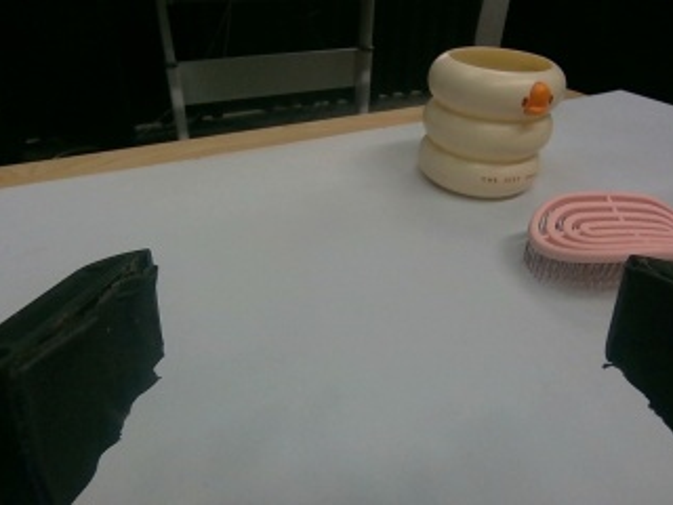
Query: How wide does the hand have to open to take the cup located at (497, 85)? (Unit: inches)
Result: I'd put it at 3.8 in.
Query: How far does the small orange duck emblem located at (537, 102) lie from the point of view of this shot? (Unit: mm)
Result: Close to 320 mm.
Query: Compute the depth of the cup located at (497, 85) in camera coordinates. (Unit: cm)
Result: The cup located at (497, 85) sits about 31.9 cm away.
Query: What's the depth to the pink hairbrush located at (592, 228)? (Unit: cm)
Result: It's 28.3 cm away.
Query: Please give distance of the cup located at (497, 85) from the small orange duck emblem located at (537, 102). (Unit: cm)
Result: Somewhere around 3.1 cm.
